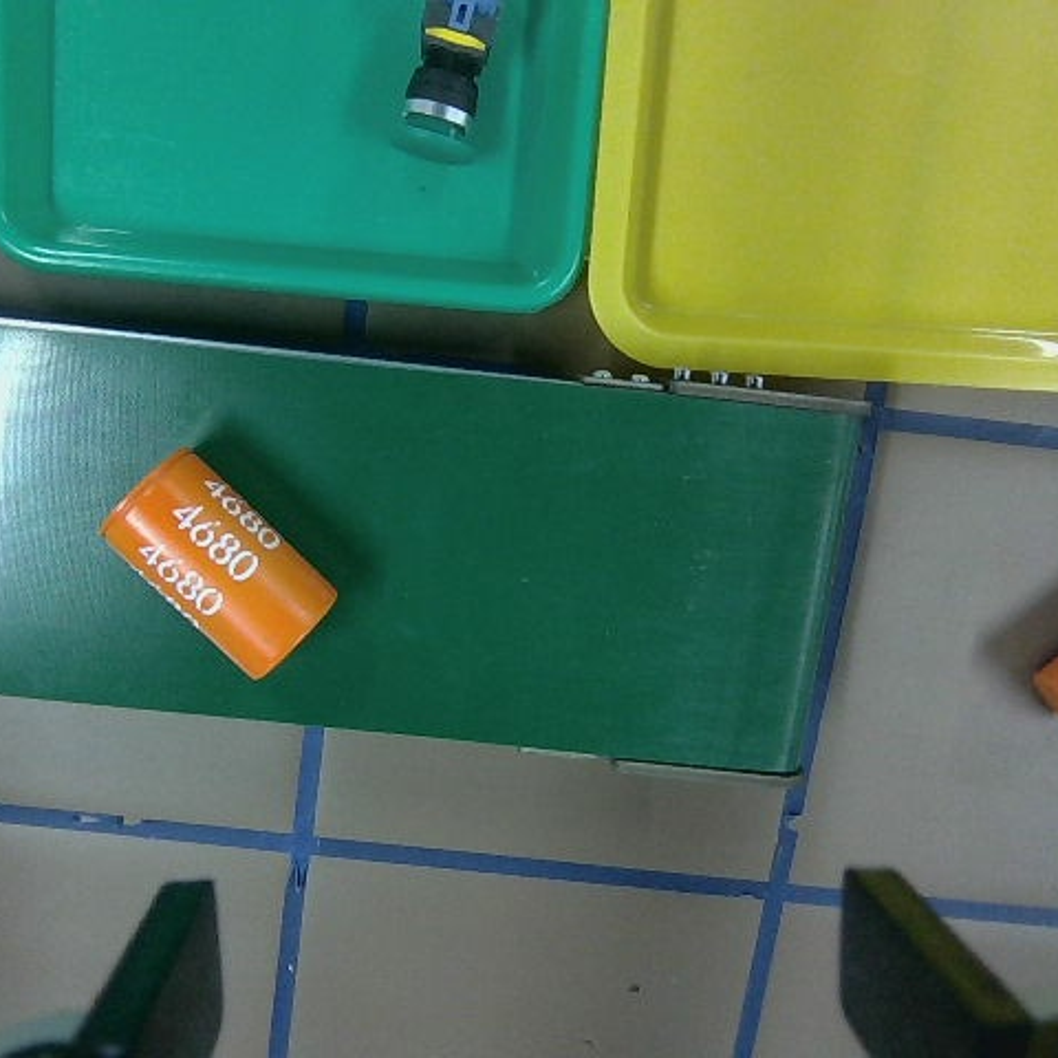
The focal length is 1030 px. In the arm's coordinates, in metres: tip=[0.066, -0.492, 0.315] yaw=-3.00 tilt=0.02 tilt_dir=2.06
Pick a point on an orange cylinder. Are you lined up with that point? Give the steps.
Orange cylinder: pixel (186, 530)
Where the gripper would land: (474, 591)
Offset right in the picture: about -0.108 m
Offset up in the picture: about 0.031 m
Picture right, in the arm's axes = (cos(yaw), sin(yaw)) = (cos(-3.00), sin(-3.00)) = (-0.990, -0.141)
Picture up, in the arm's axes = (-sin(yaw), cos(yaw)) = (0.141, -0.990)
Move = offset right * picture right + offset up * picture up = -0.108 * (-0.990, -0.141) + 0.031 * (0.141, -0.990) = (0.111, -0.015) m
Target = tip + move = (0.066, -0.492) + (0.111, -0.015) = (0.177, -0.507) m
Distance to move = sqrt(0.111^2 + (-0.015)^2) = 0.112 m
Lined up (within 0.02 m)? 0.112 >= 0.02, so no
